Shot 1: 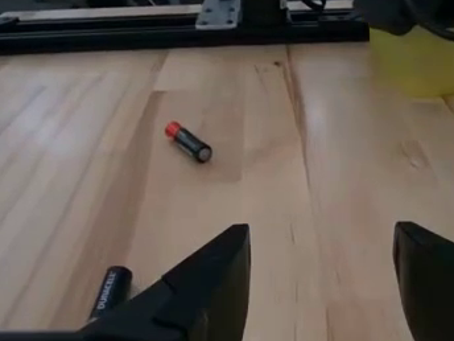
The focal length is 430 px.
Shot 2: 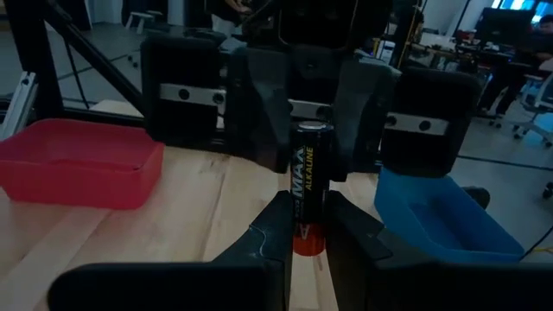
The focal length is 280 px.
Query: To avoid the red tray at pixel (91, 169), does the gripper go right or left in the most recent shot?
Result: Right.
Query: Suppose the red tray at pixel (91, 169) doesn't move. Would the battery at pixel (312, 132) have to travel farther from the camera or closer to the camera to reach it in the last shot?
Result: Farther.
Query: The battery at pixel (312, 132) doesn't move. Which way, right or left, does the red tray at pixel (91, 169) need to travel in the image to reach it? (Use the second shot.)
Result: Right.
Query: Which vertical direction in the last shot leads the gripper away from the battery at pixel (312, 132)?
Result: Down.
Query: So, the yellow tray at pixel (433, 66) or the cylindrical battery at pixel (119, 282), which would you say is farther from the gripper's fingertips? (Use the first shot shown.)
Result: The yellow tray.
